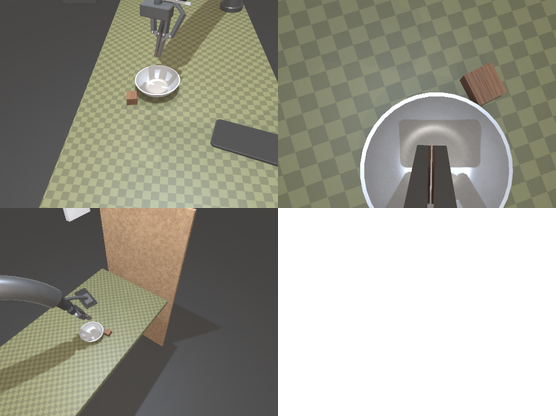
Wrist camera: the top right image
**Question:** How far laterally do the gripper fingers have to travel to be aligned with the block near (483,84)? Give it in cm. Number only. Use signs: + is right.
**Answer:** 4.4

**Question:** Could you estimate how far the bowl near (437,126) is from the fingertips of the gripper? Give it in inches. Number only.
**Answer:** 4.6

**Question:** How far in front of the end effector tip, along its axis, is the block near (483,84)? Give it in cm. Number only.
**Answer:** 11.3

